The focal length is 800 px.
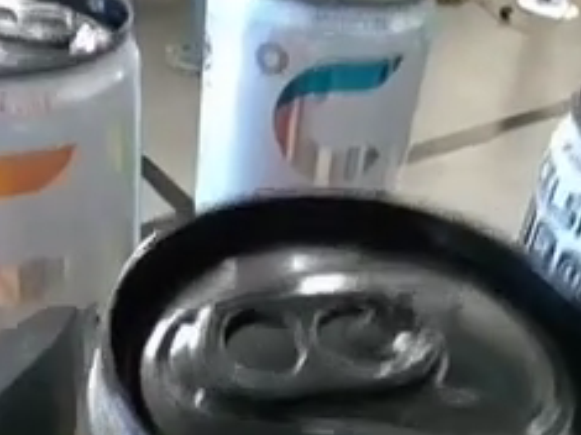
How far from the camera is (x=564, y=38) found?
3.846 meters

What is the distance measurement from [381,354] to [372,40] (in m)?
0.108

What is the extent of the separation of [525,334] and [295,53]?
0.102 metres

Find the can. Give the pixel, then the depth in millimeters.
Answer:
(354, 404), 86 millimeters

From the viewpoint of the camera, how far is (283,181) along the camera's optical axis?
198 mm

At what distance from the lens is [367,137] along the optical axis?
19.5cm

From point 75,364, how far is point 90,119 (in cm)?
5.5

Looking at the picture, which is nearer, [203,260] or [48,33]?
[203,260]

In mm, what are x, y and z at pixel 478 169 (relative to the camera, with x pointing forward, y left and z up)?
(2675, -619, 160)

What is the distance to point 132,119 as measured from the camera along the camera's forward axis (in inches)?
6.03

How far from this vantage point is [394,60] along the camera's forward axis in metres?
0.187

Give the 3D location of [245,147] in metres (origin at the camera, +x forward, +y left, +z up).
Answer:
(0.197, 0.011, 0.017)

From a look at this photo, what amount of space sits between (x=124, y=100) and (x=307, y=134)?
0.181 feet

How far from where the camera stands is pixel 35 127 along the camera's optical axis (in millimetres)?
135

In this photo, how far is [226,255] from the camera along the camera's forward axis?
0.101 meters

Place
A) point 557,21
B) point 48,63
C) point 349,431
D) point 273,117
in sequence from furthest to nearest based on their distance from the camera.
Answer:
point 557,21
point 273,117
point 48,63
point 349,431

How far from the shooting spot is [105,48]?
14.3cm

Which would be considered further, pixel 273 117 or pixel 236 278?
pixel 273 117
